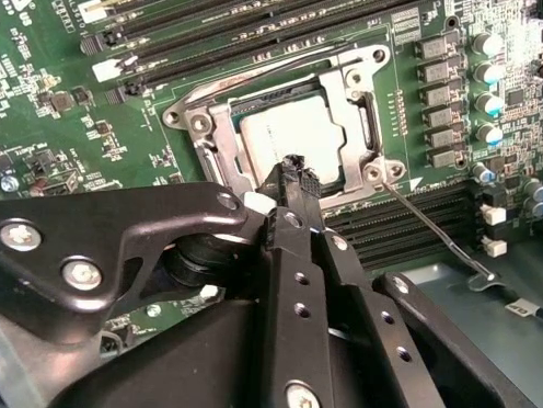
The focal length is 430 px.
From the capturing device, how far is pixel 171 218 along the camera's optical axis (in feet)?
0.320

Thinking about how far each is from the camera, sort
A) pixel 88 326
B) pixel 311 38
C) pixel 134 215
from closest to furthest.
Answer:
pixel 88 326
pixel 134 215
pixel 311 38

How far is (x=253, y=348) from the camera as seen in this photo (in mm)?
78

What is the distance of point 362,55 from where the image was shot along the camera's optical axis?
187 millimetres

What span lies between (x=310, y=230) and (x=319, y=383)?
0.203ft

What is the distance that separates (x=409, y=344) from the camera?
0.089 metres

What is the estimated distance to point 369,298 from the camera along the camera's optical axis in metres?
0.098

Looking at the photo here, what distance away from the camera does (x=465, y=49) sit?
0.190 metres

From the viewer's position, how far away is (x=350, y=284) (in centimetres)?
10.6

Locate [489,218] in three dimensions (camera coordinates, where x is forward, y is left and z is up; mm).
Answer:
(210, -105, -7)

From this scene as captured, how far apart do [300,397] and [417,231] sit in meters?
0.181

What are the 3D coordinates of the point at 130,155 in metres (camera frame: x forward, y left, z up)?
(0.202, 0.066, 0.023)

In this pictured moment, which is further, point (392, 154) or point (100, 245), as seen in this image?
point (392, 154)

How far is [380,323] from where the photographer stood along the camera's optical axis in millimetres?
91

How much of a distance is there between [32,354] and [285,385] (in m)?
0.040

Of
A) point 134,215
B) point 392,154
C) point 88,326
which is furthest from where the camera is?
point 392,154

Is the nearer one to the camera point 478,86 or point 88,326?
point 88,326

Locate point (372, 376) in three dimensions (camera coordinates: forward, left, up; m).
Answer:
(0.081, -0.019, -0.033)

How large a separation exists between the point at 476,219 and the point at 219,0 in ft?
0.519

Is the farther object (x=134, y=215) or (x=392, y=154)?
(x=392, y=154)

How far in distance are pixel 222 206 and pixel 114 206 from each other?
29mm

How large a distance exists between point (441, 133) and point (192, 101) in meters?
0.113

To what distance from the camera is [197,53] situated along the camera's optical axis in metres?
0.181
